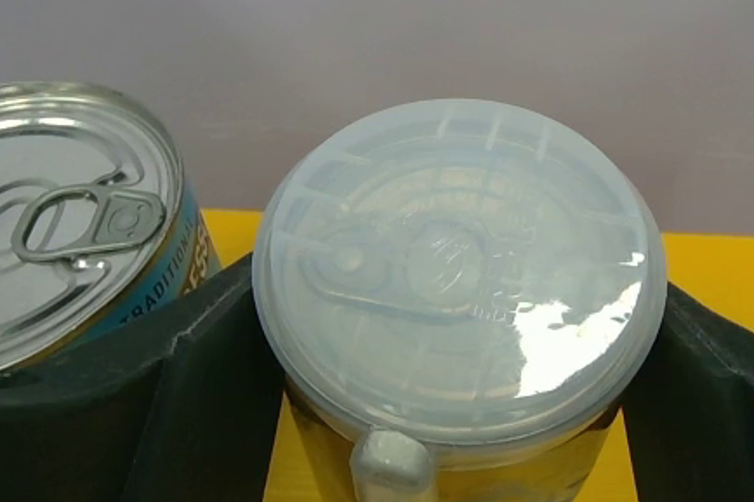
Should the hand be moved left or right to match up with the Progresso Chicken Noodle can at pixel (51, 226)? left
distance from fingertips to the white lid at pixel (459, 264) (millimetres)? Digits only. 46
